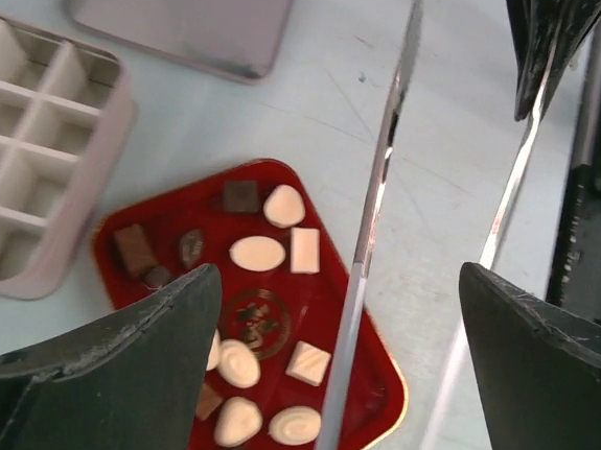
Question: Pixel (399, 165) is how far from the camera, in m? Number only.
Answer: 0.431

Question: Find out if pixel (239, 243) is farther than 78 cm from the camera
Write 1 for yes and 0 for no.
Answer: 0

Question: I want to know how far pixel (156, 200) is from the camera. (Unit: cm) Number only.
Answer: 35.8

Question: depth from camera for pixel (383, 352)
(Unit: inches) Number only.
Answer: 14.0

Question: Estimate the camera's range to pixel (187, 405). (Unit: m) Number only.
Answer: 0.121

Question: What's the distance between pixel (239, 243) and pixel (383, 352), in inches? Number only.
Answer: 5.6

